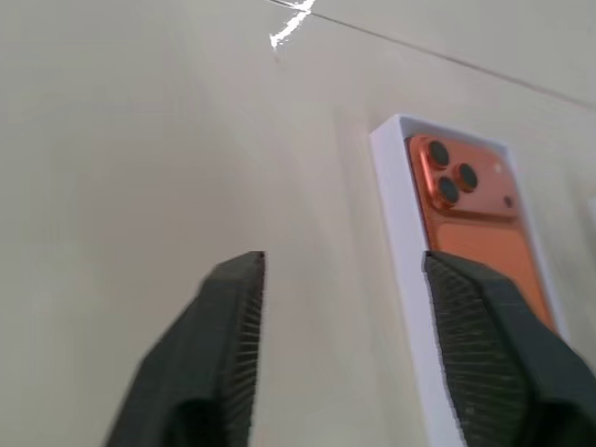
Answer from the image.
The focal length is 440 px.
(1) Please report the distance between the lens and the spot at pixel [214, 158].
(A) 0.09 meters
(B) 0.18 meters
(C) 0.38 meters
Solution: B
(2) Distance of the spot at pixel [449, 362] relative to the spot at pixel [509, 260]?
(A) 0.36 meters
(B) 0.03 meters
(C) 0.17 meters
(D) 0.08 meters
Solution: C
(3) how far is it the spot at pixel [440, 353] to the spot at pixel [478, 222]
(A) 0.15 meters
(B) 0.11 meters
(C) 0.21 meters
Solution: A
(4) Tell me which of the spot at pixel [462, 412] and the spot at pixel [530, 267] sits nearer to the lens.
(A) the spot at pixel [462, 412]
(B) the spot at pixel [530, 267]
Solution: A
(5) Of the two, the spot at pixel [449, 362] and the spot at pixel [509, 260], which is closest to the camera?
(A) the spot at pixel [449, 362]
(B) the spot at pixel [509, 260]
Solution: A
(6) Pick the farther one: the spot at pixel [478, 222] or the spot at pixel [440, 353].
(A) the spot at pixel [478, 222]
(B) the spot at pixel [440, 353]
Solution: A
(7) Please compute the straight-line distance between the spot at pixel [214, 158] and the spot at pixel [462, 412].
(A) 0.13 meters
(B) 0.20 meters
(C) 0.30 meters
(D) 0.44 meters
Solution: A
